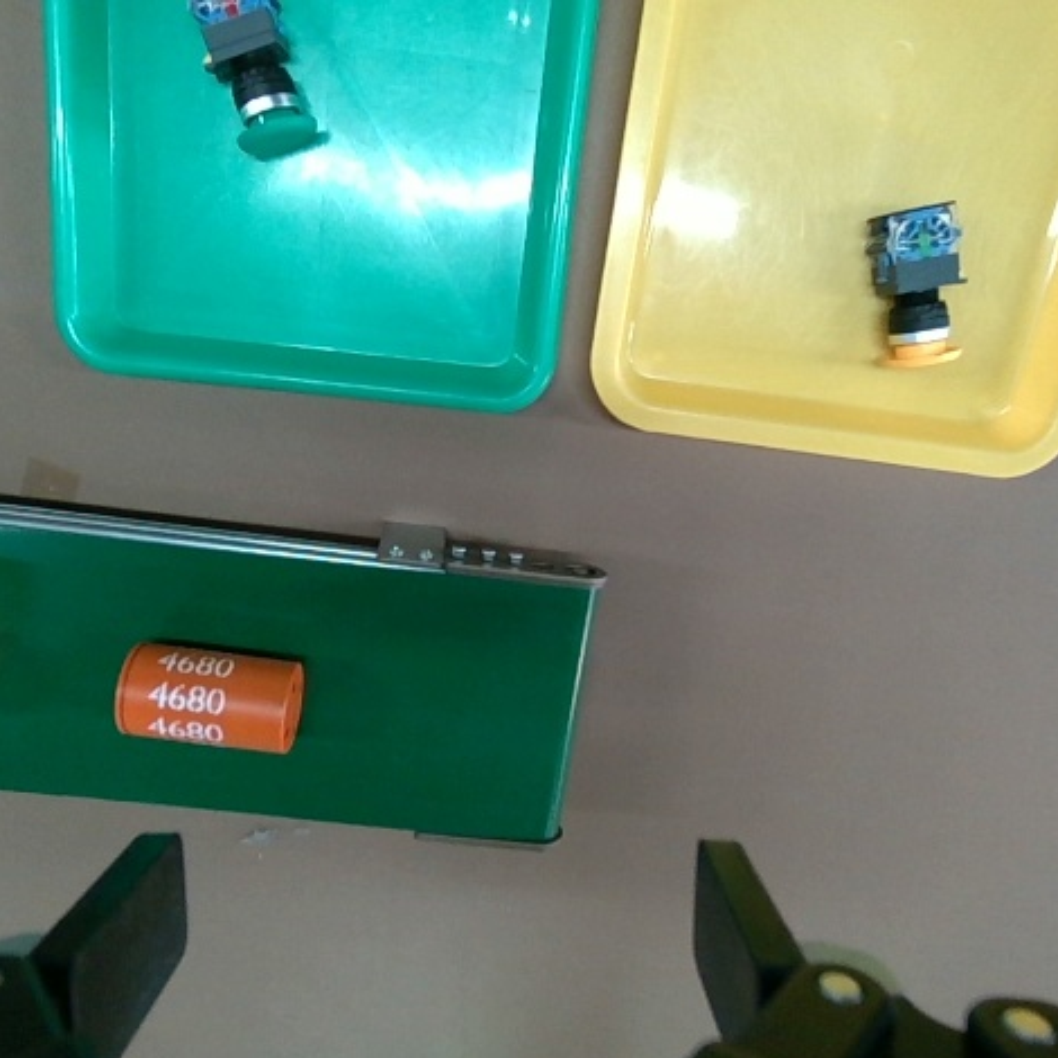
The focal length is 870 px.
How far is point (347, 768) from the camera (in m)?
0.46
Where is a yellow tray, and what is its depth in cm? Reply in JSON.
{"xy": [786, 122], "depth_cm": 43.6}
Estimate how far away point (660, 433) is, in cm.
48.3
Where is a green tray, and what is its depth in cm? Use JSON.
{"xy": [388, 259], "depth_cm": 45.2}
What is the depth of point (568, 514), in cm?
49.6
